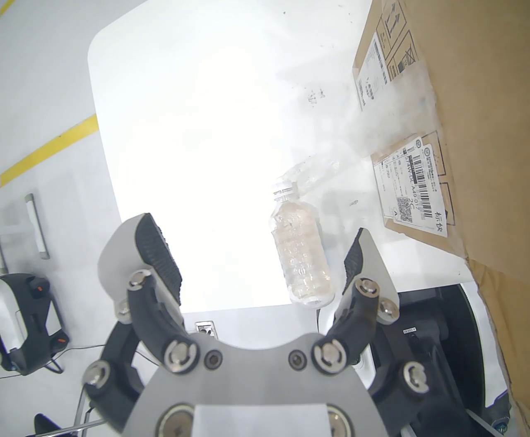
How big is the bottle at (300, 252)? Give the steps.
Actual size ~ 18.8 cm
Opposite edges: (282, 180), (315, 309)
Size in the image = sqrt((315 - 282)**2 + (309 - 180)**2) = 133 px
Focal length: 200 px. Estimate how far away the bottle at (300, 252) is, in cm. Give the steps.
Depth = focal length * actual size / size in the image = 200 * 18.8 / 133 = 28.3 cm
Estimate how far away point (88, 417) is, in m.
1.394
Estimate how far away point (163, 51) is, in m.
0.338
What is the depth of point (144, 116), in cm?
35.4
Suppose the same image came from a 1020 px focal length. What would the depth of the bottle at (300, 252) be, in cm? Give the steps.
Depth = focal length * actual size / size in the image = 1020 * 18.8 / 133 = 144.2 cm
